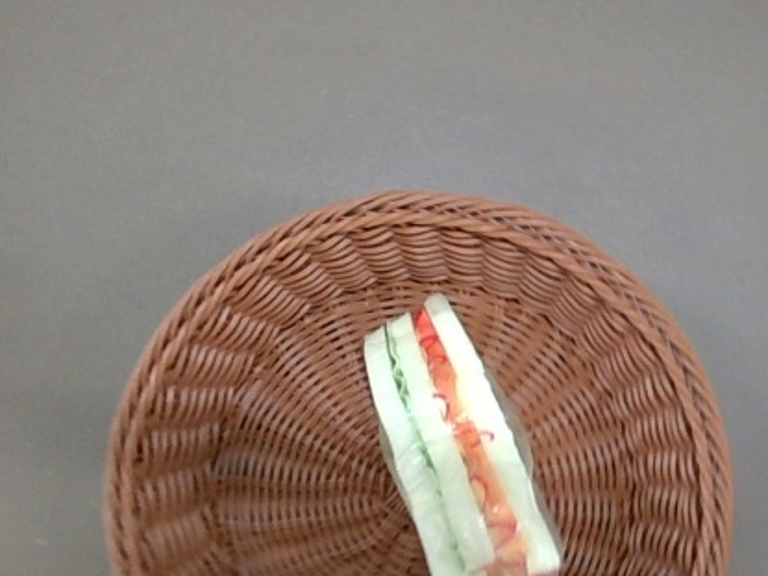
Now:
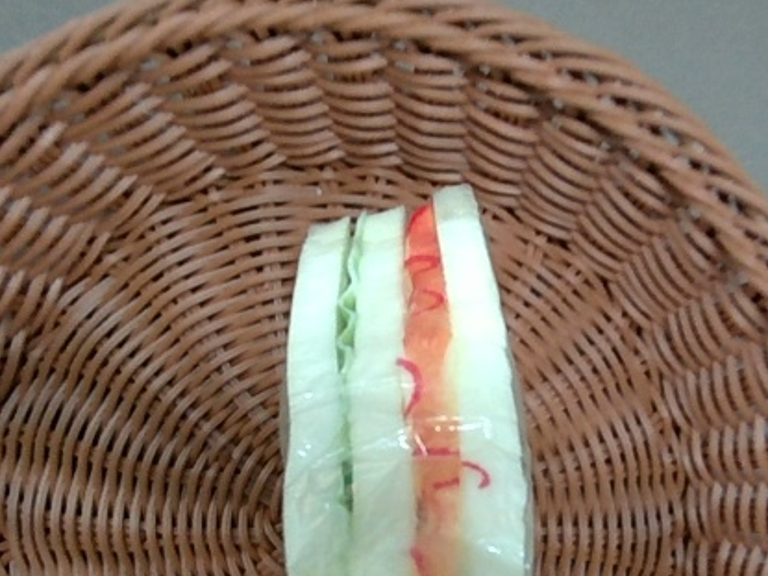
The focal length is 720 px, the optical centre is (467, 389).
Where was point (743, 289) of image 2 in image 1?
[613, 311]
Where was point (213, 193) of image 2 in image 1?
[307, 318]
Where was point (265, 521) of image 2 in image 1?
[378, 500]
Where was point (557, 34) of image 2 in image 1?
[483, 201]
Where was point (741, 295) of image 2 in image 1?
[614, 313]
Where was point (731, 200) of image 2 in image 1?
[598, 265]
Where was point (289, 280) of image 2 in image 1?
[362, 359]
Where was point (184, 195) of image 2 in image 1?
[290, 323]
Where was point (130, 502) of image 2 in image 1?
[298, 506]
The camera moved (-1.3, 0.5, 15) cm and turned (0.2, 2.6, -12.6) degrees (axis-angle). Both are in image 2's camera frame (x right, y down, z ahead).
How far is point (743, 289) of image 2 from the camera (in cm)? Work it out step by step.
In image 1: (613, 311)
Lens distortion: small
Without the rotation = (613, 311) rotated by (-0.2, -2.6, 12.6) degrees = (593, 344)
Parallax in x = 593 - 743 = -150 px
Pixels from centre = 593 - 467 = 126 px
Depth = (focal length * move right - pixels from centre * move ahead) / parallax = (720 * (-1.3) - 126 * 15) / (-150) = (-936 - 1890) / (-150) = -2826 / (-150) = 18.8 cm
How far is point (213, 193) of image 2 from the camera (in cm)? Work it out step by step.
In image 1: (307, 318)
Lens distortion: small
Without the rotation = (307, 318) rotated by (-0.2, -2.6, 12.6) degrees = (292, 283)
Parallax in y = 283 - 193 = 90 px
Pixels from centre = 283 - 389 = -106 px
Depth = (focal length * move down - pixels from centre * move ahead) / parallax = (720 * 0.5 - (-106) * 15) / 90 = (360 - (-1590)) / 90 = 1950 / 90 = 21.7 cm
